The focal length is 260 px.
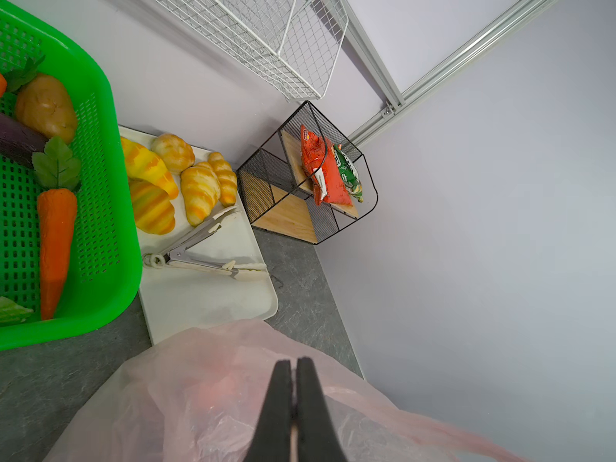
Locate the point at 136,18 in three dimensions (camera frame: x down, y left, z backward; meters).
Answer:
(-0.284, 0.245, -0.347)

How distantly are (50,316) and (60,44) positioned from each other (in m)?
0.324

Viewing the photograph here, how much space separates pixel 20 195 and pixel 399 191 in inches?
30.63

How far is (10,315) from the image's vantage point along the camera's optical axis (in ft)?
0.760

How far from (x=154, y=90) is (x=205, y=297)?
0.354 m

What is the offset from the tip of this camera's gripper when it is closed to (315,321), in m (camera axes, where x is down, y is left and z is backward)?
(0.162, -0.025, -0.563)

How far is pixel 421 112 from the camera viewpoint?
29.55 inches

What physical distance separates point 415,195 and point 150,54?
67.5 cm

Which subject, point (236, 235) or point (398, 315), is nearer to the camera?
point (236, 235)

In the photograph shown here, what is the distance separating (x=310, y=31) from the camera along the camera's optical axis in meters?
0.468

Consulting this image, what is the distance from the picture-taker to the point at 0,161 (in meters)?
0.280

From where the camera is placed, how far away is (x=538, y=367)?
0.611 metres

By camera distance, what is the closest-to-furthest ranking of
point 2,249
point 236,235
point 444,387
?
point 2,249
point 236,235
point 444,387

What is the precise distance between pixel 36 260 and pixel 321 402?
37.0cm

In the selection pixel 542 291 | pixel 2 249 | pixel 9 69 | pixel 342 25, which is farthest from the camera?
pixel 542 291

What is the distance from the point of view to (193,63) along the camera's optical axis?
0.435 meters

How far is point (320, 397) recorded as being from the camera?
74 millimetres

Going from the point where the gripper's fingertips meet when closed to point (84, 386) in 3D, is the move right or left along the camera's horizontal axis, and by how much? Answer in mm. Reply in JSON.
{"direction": "left", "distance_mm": 238}

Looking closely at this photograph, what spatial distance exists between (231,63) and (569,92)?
2.364 feet

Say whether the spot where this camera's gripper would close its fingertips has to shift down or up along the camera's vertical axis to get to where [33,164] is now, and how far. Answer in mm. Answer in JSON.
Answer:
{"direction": "up", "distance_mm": 123}

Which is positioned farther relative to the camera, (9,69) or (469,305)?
(469,305)

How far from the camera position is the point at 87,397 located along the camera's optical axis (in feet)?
0.874

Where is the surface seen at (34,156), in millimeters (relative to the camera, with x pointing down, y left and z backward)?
(-82, 323, -279)

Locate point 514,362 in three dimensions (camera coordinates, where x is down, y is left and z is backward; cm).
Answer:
(27.9, -46.3, -63.1)

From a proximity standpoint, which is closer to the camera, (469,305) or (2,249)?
(2,249)

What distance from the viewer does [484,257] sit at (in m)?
0.666

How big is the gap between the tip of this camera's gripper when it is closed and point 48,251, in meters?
0.333
